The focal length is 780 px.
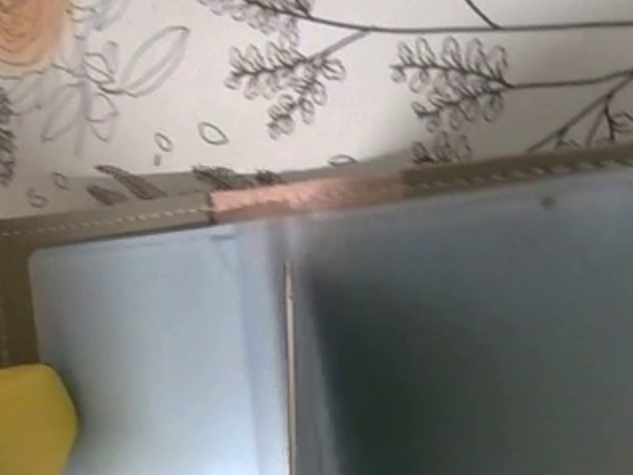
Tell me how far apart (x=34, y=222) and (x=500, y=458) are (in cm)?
10.5

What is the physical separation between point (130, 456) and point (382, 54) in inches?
3.53

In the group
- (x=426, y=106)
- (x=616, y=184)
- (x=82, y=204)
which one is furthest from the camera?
(x=82, y=204)

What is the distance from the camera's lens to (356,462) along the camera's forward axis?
0.124 m

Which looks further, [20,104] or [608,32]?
[20,104]

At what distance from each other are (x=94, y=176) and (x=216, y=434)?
2.56 inches

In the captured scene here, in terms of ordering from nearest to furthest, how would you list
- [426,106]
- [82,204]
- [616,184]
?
[616,184]
[426,106]
[82,204]

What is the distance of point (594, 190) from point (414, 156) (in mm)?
32

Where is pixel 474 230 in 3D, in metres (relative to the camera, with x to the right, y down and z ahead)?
(0.022, -0.001, 0.112)

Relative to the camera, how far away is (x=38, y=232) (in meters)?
0.160

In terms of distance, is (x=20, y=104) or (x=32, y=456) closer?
(x=32, y=456)

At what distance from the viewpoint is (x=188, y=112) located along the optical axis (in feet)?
0.500

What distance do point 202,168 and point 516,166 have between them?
6.4 cm

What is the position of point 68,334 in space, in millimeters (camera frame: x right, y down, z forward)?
(-51, 20, 156)

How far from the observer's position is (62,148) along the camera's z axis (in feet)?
0.575

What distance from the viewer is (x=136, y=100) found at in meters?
0.160

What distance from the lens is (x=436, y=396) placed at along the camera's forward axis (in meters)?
0.115

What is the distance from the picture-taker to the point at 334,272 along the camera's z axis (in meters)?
0.125

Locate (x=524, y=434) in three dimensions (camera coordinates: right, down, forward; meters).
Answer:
(0.029, 0.028, 0.108)

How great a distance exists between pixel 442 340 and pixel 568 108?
37mm

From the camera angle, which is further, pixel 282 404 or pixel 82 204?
pixel 82 204

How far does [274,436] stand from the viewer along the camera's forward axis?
13.2 cm

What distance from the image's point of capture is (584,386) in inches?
4.07
